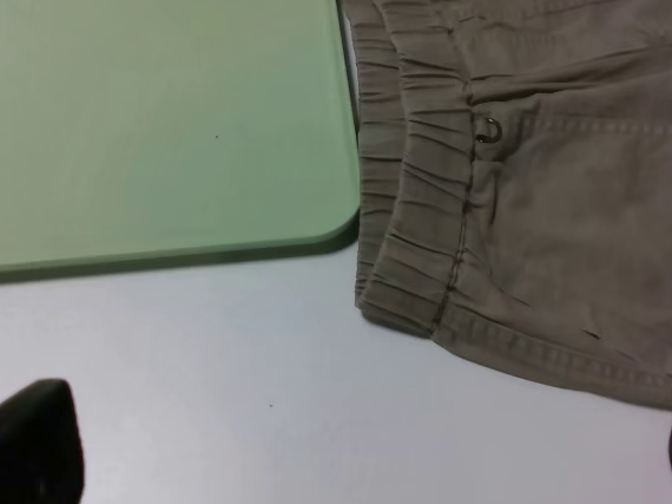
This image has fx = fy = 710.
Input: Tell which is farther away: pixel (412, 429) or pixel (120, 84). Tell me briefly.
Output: Checking pixel (412, 429) against pixel (120, 84), the farther from the camera turns out to be pixel (120, 84).
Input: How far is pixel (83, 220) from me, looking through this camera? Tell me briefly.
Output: Along the camera's viewing axis, pixel (83, 220) is 414 millimetres out.
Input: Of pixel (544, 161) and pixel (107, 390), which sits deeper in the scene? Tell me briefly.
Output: Comparing pixel (544, 161) with pixel (107, 390), the object at greater depth is pixel (544, 161).
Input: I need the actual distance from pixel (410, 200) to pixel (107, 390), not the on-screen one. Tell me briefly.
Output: The straight-line distance between pixel (410, 200) and pixel (107, 390) is 187 millimetres.
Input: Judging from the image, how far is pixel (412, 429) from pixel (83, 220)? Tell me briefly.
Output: Straight-line distance, pixel (412, 429) to pixel (83, 220): 219 millimetres.
